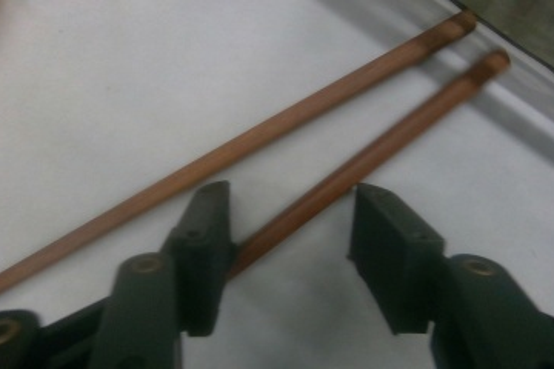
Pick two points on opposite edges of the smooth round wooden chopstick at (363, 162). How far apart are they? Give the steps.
True span ≈ 11.1 cm
Opposite edges: (235, 261), (505, 54)
Span in pixels = sqrt((505 - 235)^2 + (261 - 54)^2) = 340 px
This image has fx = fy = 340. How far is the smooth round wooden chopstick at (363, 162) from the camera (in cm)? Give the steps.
Distance = focal length * true span / span in pixels = 340 * 11.1 / 340 = 11.1 cm
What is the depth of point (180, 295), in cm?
6.7
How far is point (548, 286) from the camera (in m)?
0.108
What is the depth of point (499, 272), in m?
0.063
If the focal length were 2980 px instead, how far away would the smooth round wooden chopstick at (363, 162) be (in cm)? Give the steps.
Distance = focal length * true span / span in pixels = 2980 * 11.1 / 340 = 97.3 cm
